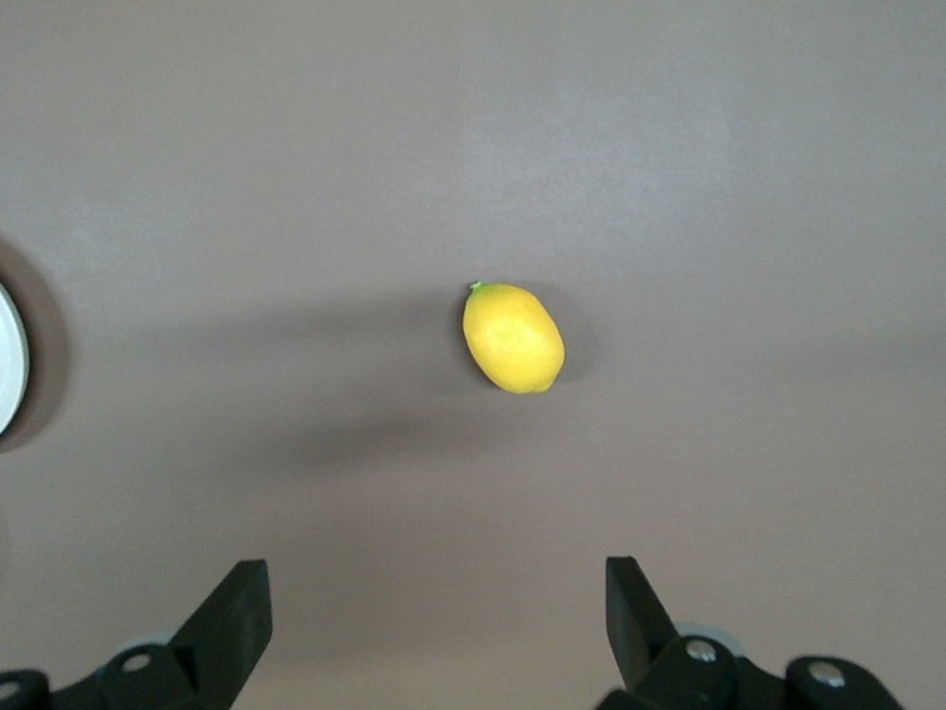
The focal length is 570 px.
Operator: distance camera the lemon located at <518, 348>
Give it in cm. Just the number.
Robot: 39.5
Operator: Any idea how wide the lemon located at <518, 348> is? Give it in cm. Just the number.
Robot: 6.7
